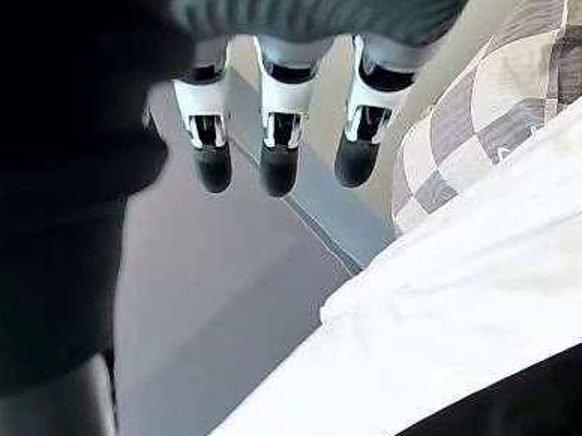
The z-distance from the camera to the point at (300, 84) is 7 in.
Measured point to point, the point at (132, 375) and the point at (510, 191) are 51 in apart.
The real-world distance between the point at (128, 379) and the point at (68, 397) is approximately 59 in.
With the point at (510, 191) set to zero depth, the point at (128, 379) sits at 36 in.
